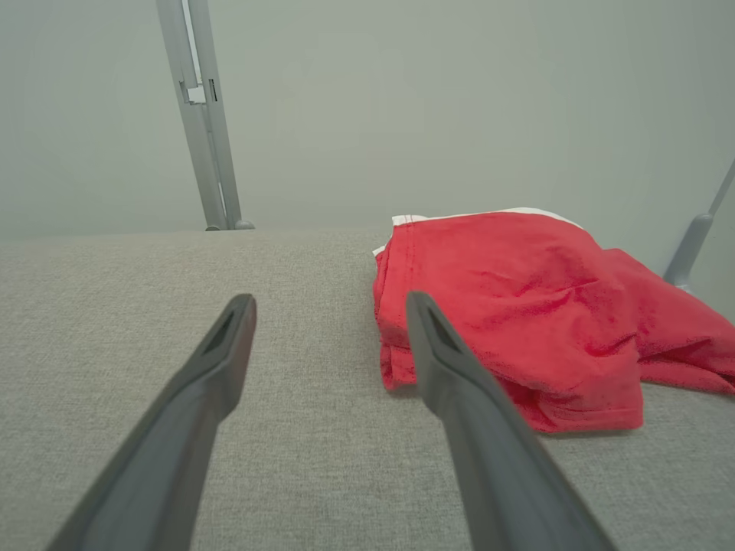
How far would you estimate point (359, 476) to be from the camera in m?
0.19

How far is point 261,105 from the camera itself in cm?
58.0

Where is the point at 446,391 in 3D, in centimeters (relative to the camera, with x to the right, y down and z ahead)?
(1.7, 2.5, 8.5)

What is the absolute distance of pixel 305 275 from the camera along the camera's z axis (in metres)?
0.33

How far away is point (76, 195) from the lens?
60.0 centimetres

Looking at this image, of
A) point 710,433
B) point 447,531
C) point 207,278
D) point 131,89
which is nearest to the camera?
point 447,531

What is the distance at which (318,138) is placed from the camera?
0.62m

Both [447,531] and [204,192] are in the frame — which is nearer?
[447,531]

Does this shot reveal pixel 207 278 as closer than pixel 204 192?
Yes

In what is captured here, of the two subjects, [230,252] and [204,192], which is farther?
[204,192]

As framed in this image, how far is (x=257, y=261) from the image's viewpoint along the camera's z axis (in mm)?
343

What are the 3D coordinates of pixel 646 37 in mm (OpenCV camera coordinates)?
(412, -353, 591)

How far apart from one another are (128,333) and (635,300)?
363mm

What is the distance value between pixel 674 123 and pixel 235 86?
2.383 ft

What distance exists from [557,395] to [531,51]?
1.859 feet

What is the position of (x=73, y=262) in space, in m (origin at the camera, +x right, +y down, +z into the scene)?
(-0.292, -0.012, 0.339)

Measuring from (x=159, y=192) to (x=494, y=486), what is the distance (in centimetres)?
70.4

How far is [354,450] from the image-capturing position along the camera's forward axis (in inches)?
7.93

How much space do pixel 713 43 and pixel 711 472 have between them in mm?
691

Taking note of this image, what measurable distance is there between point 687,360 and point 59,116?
0.80 m

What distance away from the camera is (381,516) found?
0.18 m

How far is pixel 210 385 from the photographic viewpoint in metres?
0.07

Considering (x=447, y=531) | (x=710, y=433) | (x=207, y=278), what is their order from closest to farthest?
(x=447, y=531)
(x=710, y=433)
(x=207, y=278)
